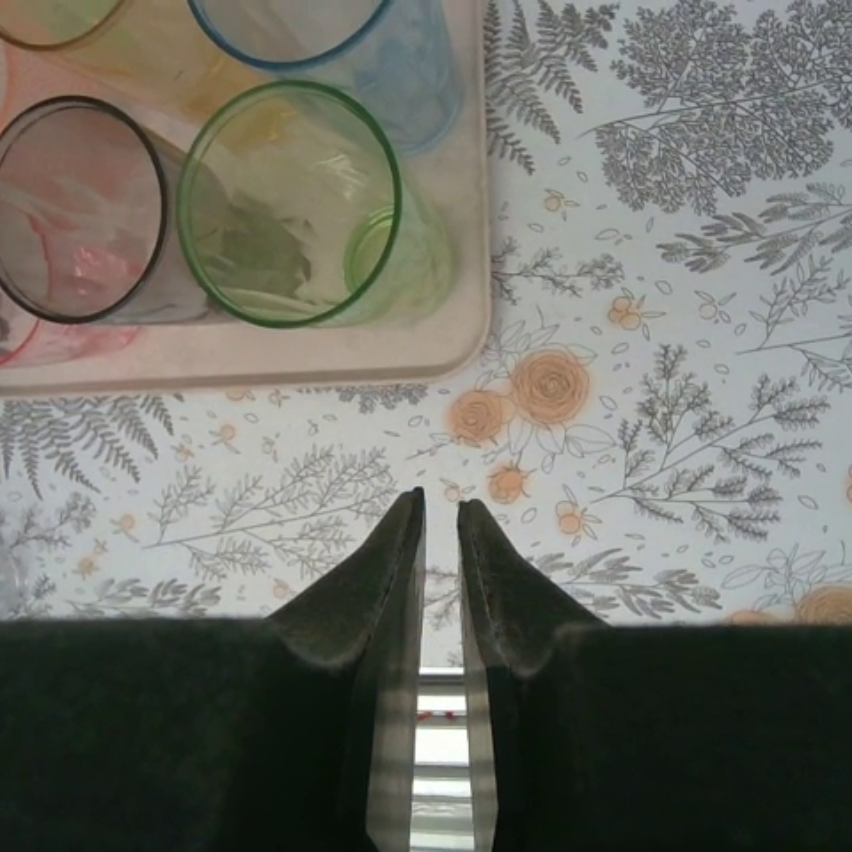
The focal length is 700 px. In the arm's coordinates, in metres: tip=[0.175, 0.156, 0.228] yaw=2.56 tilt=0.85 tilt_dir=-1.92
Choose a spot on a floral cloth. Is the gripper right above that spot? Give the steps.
Floral cloth: at (732, 409)
Where the gripper would land: (554, 439)
Gap right in the picture ≈ 0.087 m
Gap up in the picture ≈ 0.017 m
Picture right, in the arm's axes = (cos(yaw), sin(yaw)) = (cos(2.56), sin(2.56)) = (-0.836, 0.549)
Picture up, in the arm's axes = (-sin(yaw), cos(yaw)) = (-0.549, -0.836)
Move = gap right × picture right + gap up × picture up = 0.087 × (-0.836, 0.549) + 0.017 × (-0.549, -0.836) = (-0.082, 0.034) m
Target = tip + move = (0.175, 0.156) + (-0.082, 0.034) = (0.093, 0.190) m
Distance to move = √((-0.082)² + 0.034²) = 0.089 m
Lined up (within 0.02 m)? 0.089 ≥ 0.02, so no
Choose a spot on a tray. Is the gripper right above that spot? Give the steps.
Tray: at (180, 355)
Where the gripper would land: (554, 439)
Gap right in the picture ≈ -0.215 m
Gap up in the picture ≈ 0.043 m
Picture right, in the arm's axes = (cos(yaw), sin(yaw)) = (cos(2.56), sin(2.56)) = (-0.836, 0.549)
Picture up, in the arm's axes = (-sin(yaw), cos(yaw)) = (-0.549, -0.836)
Move = gap right × picture right + gap up × picture up = -0.215 × (-0.836, 0.549) + 0.043 × (-0.549, -0.836) = (0.156, -0.154) m
Target = tip + move = (0.175, 0.156) + (0.156, -0.154) = (0.331, 0.002) m
Distance to move = √(0.156² + (-0.154)²) = 0.219 m
Lined up (within 0.02 m)? 0.219 ≥ 0.02, so no
